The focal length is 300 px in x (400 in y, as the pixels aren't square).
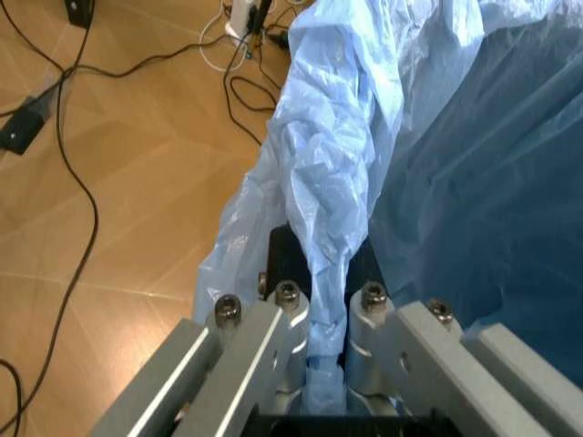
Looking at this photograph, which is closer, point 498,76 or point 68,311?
point 498,76

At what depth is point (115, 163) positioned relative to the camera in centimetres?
85.6

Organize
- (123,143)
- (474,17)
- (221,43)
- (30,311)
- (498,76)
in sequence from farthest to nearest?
(221,43) → (123,143) → (30,311) → (498,76) → (474,17)

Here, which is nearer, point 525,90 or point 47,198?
point 525,90

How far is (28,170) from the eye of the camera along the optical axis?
772 mm

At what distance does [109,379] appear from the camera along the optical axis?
2.216ft

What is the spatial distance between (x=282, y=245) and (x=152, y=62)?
1.11 m

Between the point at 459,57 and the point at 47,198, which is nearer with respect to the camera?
the point at 459,57

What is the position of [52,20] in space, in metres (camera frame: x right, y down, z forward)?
(-0.766, -0.485, 0.949)

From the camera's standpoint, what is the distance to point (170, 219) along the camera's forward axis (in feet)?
2.80

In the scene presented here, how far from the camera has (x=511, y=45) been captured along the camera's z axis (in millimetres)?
132

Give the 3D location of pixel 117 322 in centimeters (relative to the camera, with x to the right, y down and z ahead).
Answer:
(-42.2, 18.8, 72.0)

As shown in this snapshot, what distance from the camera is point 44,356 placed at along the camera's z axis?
0.65 metres

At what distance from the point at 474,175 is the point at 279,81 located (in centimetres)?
112.8

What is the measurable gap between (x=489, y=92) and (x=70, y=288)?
864 millimetres

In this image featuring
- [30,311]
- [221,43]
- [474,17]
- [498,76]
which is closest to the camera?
[474,17]

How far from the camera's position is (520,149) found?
0.15 meters

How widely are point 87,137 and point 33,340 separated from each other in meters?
0.43

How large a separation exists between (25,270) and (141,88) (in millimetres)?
516

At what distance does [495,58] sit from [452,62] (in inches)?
1.37

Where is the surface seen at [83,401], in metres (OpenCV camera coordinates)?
(-0.455, 0.298, 0.647)

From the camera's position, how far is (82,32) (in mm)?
970

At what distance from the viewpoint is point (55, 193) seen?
30.50 inches
